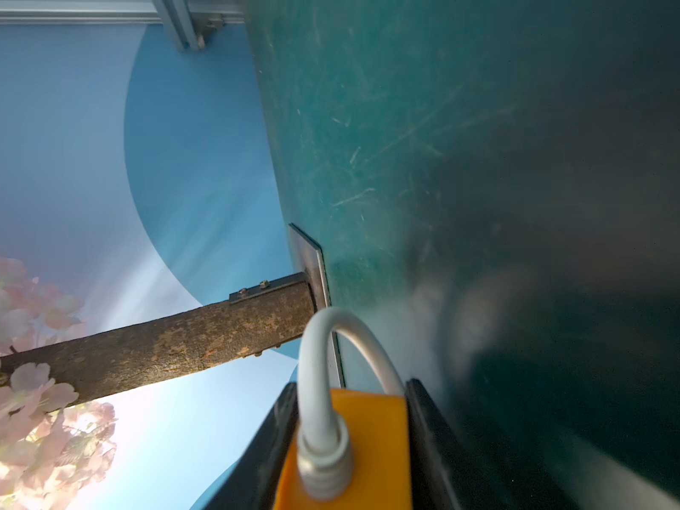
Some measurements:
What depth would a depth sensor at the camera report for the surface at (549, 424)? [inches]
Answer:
About 2.5 inches.
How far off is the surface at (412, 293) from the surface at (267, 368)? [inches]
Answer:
roughly 21.0 inches
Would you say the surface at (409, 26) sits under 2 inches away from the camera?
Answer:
no
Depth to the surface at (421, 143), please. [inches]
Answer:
Estimated at 3.1 inches.
